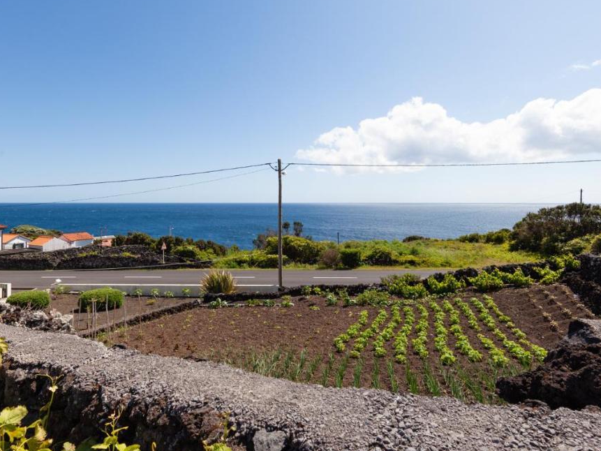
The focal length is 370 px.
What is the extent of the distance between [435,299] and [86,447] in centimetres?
1112

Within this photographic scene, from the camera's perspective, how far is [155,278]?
2004cm

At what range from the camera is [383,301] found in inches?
459

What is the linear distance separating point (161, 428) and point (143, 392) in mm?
322

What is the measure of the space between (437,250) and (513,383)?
23.1 meters

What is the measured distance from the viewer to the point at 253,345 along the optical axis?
798cm

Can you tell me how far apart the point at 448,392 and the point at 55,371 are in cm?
481

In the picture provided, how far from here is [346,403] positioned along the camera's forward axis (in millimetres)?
2714

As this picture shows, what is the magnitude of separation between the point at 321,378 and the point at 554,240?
25.0 meters

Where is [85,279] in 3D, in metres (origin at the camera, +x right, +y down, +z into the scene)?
(-11.29, 2.81, 19.75)

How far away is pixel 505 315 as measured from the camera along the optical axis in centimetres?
937

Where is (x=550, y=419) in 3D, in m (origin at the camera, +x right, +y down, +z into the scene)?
(1.56, 1.21, 2.44)

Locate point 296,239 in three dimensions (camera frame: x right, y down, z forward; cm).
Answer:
(-29, 94, 2553)

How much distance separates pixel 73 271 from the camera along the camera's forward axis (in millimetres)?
22800

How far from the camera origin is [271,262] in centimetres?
2330

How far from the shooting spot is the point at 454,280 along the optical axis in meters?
12.8

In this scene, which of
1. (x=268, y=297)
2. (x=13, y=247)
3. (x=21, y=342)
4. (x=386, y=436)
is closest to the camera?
(x=386, y=436)

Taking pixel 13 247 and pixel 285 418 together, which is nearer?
pixel 285 418

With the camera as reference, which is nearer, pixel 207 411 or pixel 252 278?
pixel 207 411

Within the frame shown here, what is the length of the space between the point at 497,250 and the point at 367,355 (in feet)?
77.0

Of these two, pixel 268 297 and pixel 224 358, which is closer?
pixel 224 358

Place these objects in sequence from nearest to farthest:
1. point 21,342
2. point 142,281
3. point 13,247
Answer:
point 21,342
point 142,281
point 13,247

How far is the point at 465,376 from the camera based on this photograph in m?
5.67
